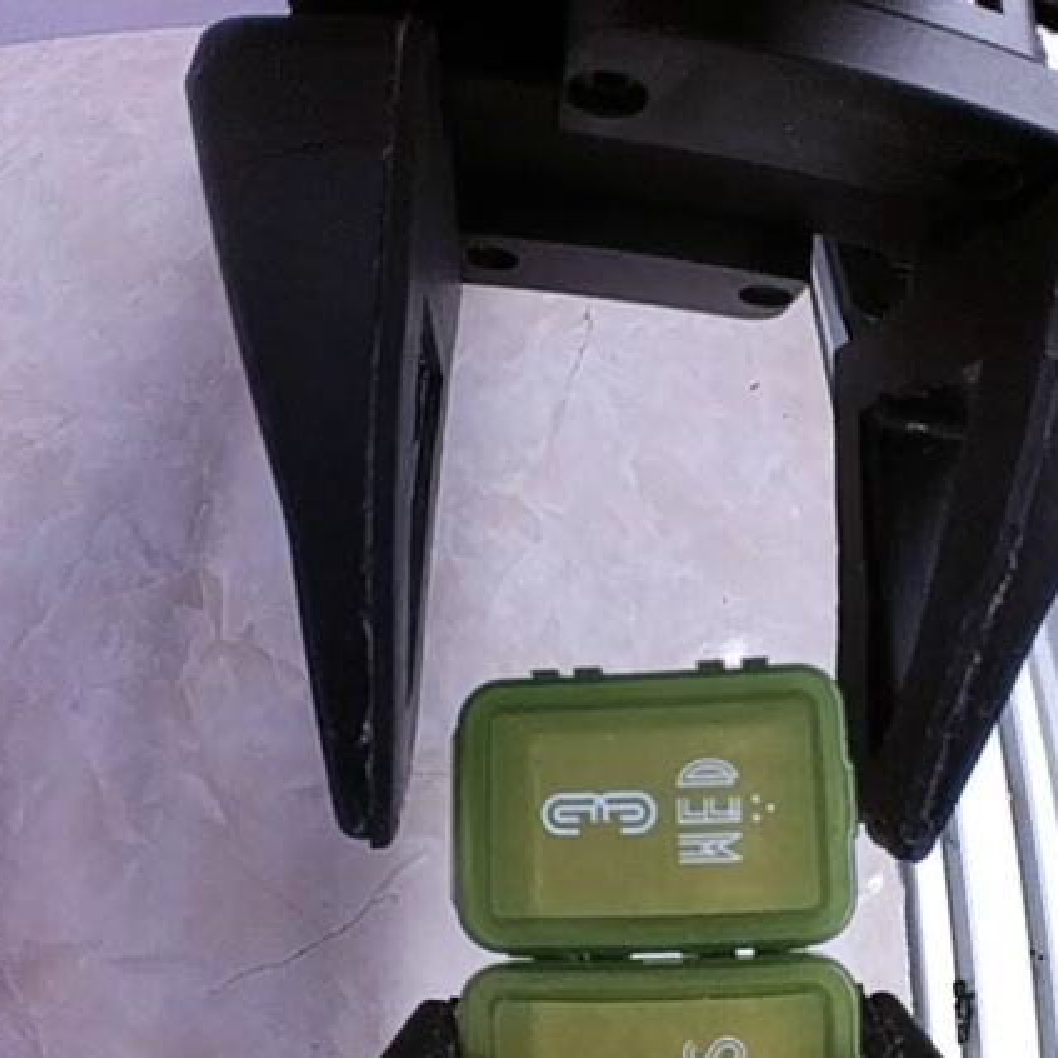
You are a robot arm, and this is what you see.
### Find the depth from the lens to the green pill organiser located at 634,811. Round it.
Maybe 8 centimeters.

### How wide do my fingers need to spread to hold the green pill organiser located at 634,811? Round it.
Maybe 3 centimeters.

